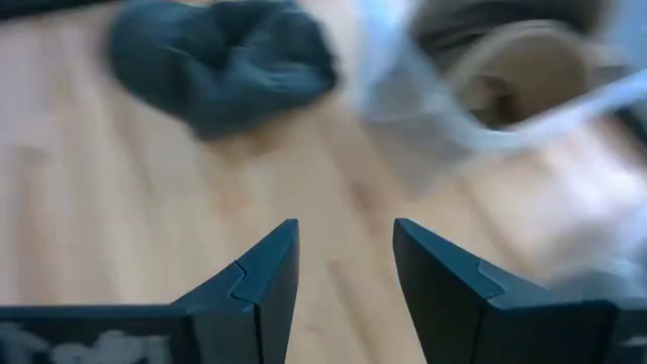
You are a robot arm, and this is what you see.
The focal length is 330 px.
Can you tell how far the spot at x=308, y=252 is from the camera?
30.9 cm

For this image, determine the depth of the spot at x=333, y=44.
41.8 cm

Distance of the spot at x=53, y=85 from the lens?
36.1 cm

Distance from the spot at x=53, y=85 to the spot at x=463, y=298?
45.9 cm

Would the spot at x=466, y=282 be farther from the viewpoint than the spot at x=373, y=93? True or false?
false

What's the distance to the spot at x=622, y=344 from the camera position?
3.7 cm

